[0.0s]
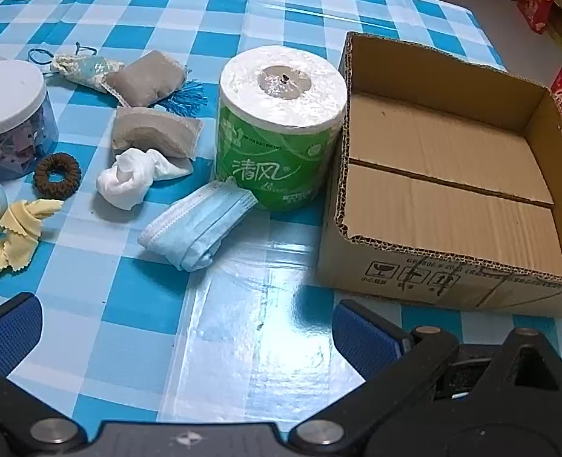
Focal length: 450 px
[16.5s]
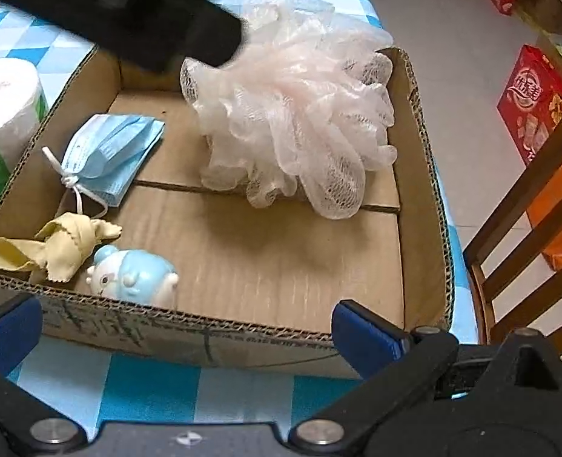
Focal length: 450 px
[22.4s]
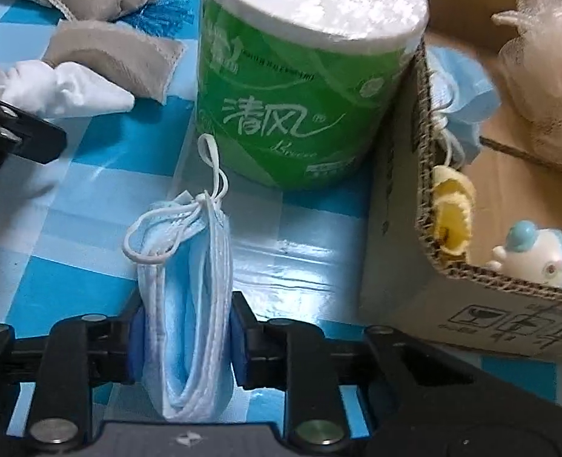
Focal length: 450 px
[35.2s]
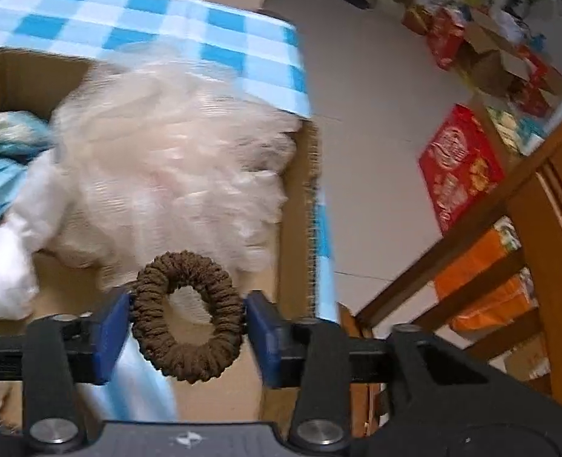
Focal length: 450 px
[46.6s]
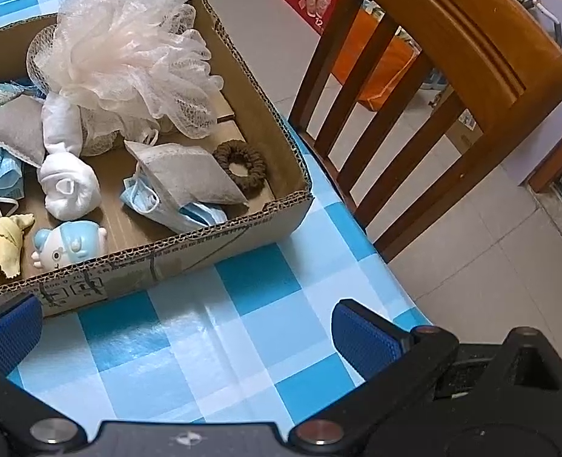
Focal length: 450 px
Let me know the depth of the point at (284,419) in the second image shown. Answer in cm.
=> 24 centimeters
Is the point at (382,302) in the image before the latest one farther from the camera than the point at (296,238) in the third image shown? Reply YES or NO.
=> YES
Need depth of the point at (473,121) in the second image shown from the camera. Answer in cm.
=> 170 centimeters
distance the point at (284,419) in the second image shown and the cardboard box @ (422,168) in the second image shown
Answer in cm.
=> 17 centimeters
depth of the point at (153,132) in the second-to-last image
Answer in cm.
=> 22 centimeters
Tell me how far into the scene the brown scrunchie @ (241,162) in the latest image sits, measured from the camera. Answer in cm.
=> 38 centimeters
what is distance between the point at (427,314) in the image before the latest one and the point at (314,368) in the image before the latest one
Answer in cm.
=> 60 centimeters
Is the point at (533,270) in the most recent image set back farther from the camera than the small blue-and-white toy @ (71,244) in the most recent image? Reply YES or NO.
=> YES
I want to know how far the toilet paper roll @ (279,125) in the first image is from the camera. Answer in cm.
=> 30 centimeters
